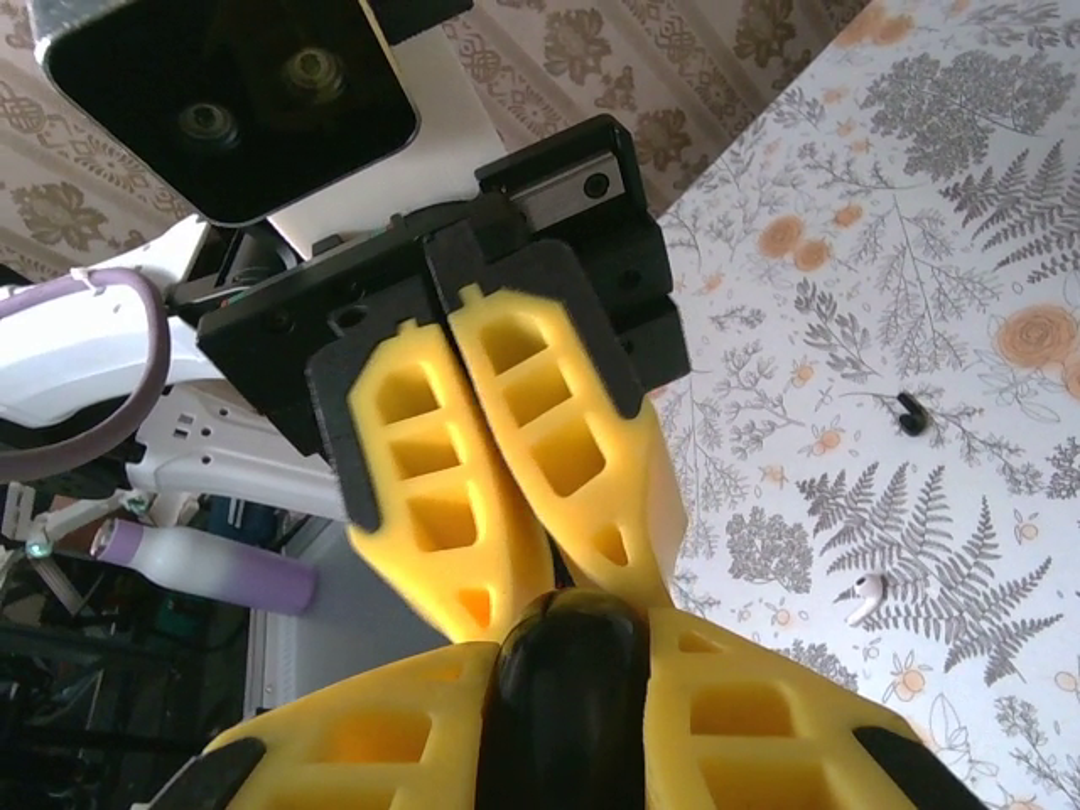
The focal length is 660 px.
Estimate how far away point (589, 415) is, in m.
0.106
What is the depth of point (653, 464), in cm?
10.3
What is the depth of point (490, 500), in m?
0.104
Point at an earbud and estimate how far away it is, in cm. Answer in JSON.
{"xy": [871, 583], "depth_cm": 38.3}
